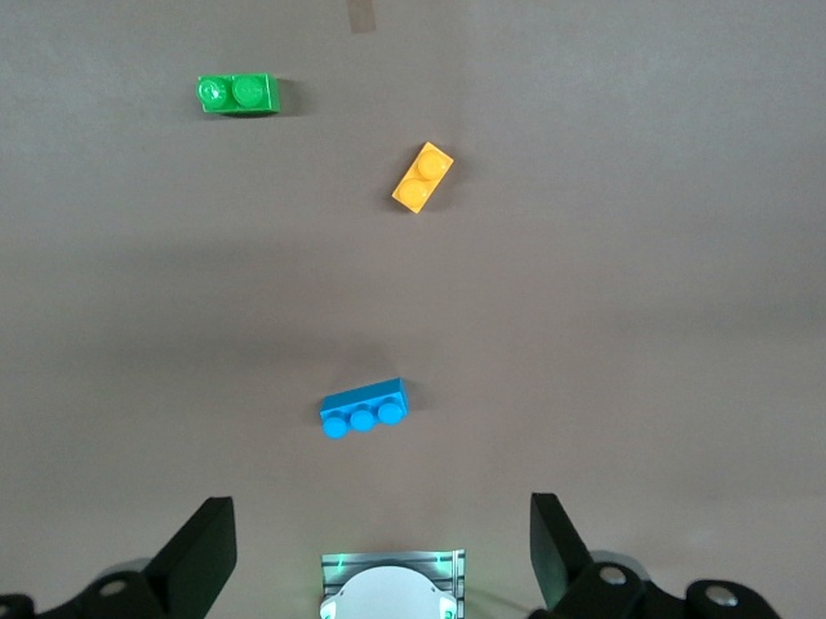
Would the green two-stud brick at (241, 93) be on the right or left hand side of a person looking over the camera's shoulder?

Left

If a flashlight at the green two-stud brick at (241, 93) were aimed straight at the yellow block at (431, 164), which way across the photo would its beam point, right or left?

Right

